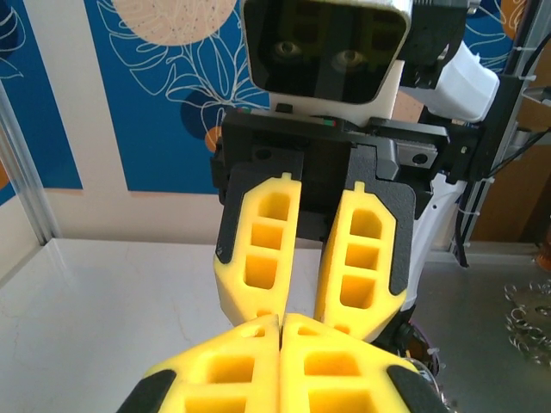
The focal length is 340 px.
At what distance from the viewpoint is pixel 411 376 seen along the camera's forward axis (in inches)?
2.39

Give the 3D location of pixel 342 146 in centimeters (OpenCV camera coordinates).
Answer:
(2.6, -2.3, 13.3)

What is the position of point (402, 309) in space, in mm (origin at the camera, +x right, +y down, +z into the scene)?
(174, 142, 463)

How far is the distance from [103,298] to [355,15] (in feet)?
2.42

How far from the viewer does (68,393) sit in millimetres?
515

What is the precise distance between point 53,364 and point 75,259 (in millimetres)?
283

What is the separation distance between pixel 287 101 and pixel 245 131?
0.03 m

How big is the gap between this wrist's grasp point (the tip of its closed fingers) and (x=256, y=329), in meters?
0.01

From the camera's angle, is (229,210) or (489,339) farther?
(489,339)

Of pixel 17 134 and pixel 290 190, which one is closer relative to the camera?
pixel 290 190

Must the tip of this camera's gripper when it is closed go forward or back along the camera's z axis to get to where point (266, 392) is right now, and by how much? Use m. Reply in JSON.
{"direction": "back", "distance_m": 0.036}

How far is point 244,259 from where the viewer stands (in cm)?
11.2

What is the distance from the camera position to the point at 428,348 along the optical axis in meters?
0.58

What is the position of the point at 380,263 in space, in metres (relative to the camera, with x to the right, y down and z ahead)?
(0.034, 0.019, 0.112)

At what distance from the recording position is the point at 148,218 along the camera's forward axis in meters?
0.84

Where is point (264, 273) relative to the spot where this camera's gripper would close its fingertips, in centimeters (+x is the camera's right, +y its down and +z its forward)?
(-0.5, -1.2, 2.2)

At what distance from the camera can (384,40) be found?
9.2cm

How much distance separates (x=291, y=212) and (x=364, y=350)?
59 millimetres

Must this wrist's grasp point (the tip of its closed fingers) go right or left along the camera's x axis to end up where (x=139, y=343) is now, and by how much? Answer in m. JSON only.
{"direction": "left", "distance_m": 0.241}

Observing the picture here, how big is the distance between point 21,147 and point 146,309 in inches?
18.34

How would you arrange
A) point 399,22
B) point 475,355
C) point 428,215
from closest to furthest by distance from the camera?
1. point 399,22
2. point 428,215
3. point 475,355

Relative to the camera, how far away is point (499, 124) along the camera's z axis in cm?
38.1

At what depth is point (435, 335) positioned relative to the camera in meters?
0.61

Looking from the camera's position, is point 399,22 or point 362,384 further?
point 399,22

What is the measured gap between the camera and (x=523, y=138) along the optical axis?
25.89 inches

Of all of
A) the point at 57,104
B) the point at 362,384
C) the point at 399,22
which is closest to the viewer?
the point at 362,384

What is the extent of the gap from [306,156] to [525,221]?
1121 millimetres
